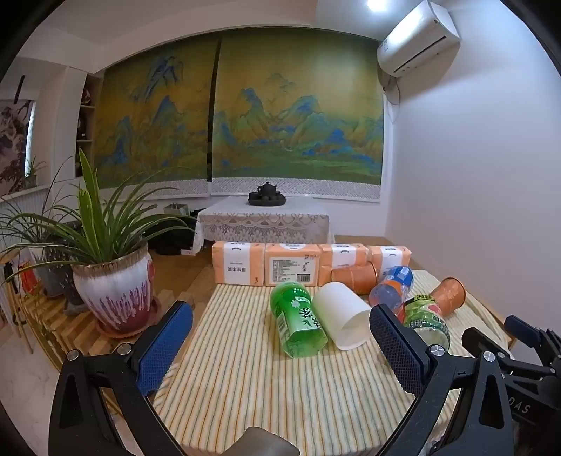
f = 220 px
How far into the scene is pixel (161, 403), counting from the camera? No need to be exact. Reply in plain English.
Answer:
Pixel (161, 403) sits 167 millimeters from the camera.
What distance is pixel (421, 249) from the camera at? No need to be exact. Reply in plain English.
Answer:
The estimated depth of pixel (421, 249) from the camera is 1275 millimeters.
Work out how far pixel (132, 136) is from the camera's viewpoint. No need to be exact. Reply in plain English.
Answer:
Relative to the camera, pixel (132, 136) sits at a depth of 1538 millimeters.
